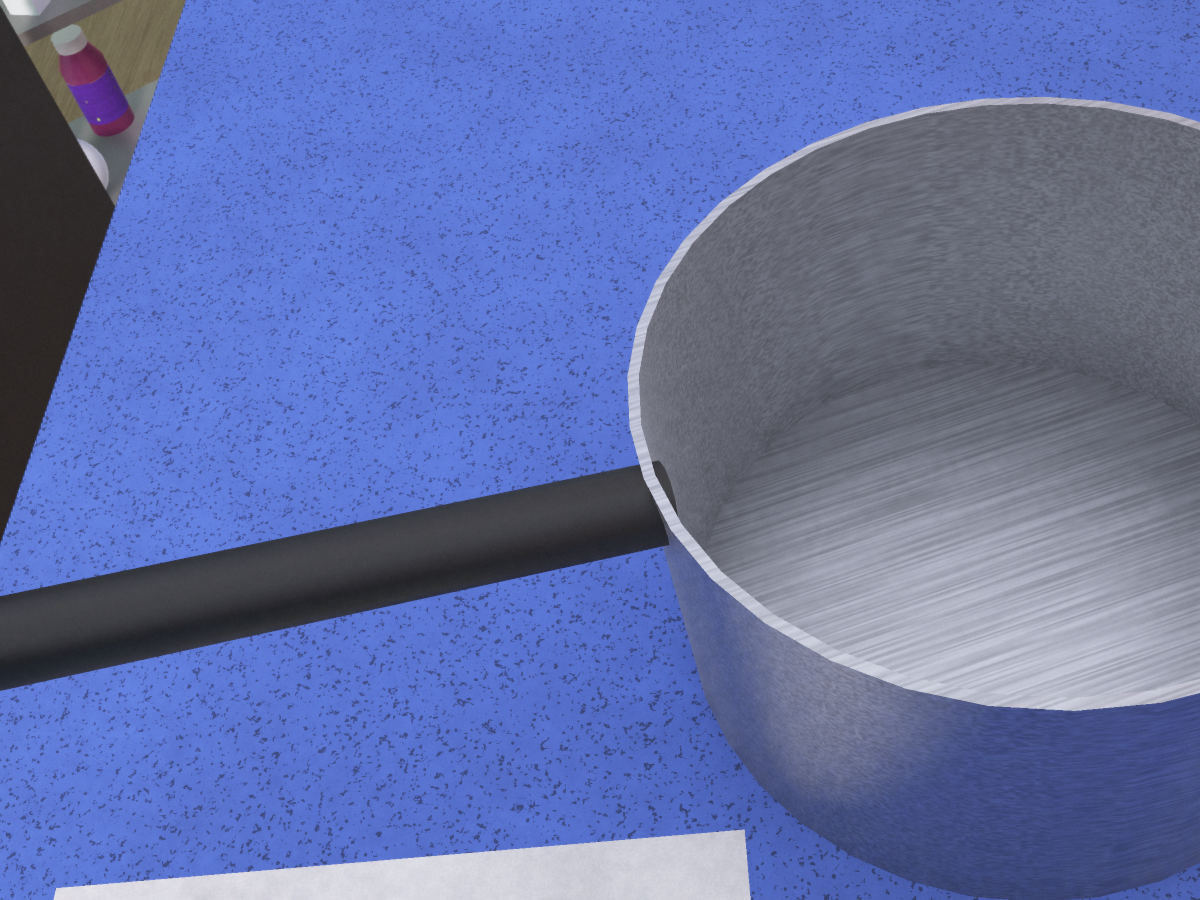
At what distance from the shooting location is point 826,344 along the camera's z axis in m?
0.481

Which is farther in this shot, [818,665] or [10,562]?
[10,562]

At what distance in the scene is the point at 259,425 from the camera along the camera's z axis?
548 mm

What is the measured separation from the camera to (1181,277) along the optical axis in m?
0.438

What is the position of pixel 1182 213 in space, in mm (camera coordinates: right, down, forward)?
(171, -69, 422)

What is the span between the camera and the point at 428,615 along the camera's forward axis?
1.577ft

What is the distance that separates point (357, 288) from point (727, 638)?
28.9 centimetres

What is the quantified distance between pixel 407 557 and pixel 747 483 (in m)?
0.175

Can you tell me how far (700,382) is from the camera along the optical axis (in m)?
0.436

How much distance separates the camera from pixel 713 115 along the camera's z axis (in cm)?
61.7

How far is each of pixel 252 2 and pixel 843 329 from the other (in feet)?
1.339

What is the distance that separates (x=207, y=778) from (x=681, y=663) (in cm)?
15.5

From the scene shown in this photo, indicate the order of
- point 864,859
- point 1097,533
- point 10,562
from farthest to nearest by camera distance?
1. point 10,562
2. point 1097,533
3. point 864,859

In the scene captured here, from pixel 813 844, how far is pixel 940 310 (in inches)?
7.23

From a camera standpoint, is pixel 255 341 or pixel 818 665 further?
pixel 255 341

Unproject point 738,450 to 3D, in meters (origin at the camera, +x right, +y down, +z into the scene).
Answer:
(0.046, 0.000, 0.479)

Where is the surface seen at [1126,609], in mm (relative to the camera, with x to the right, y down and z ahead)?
(159, 48, 435)

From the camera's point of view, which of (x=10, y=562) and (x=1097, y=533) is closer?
(x=1097, y=533)

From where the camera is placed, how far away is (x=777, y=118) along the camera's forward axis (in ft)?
1.996

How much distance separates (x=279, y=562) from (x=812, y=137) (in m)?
0.345

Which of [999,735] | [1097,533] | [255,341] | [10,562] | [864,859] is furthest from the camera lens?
[255,341]

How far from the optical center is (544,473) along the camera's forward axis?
510mm

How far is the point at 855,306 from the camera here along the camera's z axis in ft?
1.554
